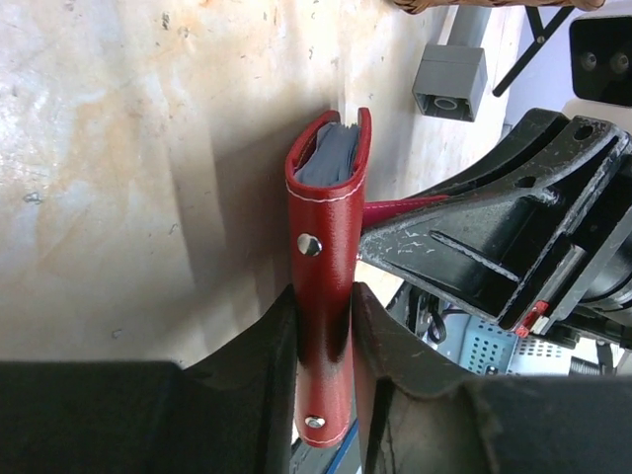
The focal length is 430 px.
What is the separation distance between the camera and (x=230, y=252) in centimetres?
13.5

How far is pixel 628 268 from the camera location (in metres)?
0.21

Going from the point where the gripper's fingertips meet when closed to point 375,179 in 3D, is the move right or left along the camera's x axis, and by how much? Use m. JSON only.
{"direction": "right", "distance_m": 0.027}

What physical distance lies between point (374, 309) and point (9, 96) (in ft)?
0.30

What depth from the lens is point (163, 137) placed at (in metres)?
0.10

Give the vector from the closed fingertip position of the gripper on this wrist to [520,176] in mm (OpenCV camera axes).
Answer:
(86, -46, 35)

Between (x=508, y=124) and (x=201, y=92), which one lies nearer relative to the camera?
(x=201, y=92)

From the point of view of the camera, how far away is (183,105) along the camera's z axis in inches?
4.09

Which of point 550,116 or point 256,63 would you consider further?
point 550,116

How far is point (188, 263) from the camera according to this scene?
0.392 feet

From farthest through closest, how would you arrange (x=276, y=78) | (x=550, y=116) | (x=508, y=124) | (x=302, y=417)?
1. (x=508, y=124)
2. (x=550, y=116)
3. (x=302, y=417)
4. (x=276, y=78)

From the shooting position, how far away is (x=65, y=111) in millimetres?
81

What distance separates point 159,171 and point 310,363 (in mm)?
76

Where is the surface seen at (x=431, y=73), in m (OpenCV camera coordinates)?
(0.063, -0.090, 0.232)

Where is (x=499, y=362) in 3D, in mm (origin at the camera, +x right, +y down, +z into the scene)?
(314, 216, 719)

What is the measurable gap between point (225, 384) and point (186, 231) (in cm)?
5.8

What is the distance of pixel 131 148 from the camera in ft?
0.31

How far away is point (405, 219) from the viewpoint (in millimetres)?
181

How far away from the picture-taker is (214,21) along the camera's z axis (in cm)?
10.5

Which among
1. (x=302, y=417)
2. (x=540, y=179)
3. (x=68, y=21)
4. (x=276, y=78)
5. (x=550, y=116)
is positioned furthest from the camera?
(x=550, y=116)

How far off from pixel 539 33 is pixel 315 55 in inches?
13.90

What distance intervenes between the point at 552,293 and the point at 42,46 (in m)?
0.20

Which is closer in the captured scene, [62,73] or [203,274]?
[62,73]

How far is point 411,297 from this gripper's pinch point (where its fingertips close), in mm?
212

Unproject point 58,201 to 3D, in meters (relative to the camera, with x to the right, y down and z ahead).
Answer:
(-0.050, -0.007, 0.084)

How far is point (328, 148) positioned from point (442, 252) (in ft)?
0.30

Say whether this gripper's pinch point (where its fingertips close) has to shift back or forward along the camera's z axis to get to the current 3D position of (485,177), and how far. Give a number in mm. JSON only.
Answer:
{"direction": "forward", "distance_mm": 50}
